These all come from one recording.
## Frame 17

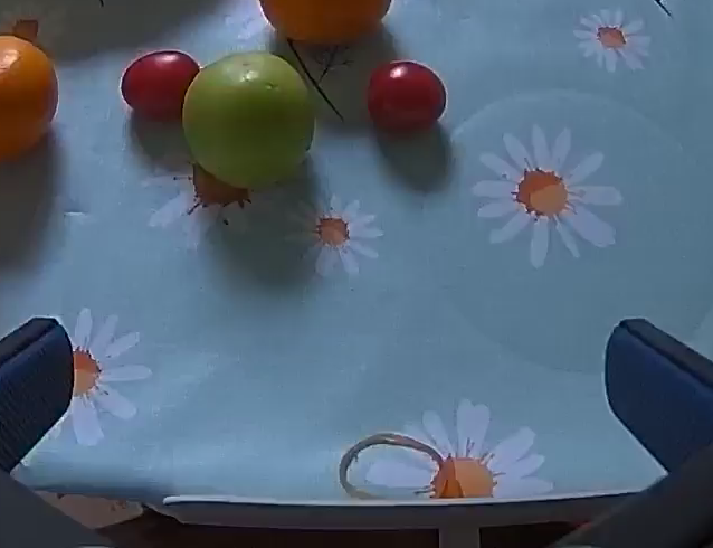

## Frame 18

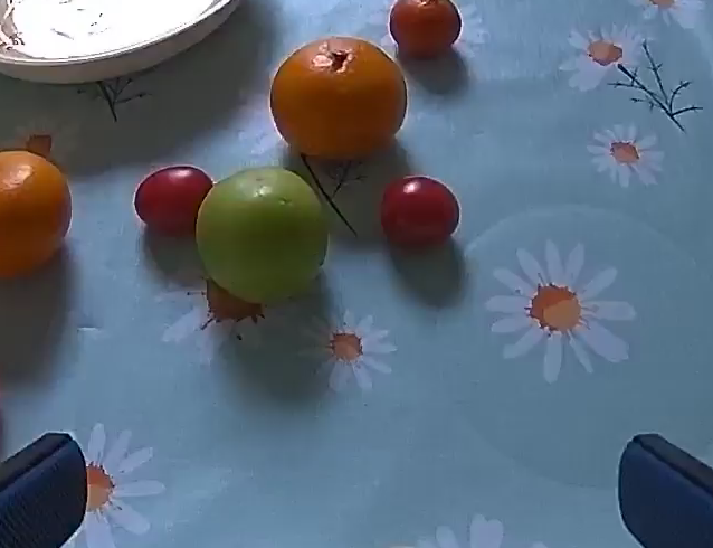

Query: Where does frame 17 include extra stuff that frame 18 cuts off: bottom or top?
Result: bottom
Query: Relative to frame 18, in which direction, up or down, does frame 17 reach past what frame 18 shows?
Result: down
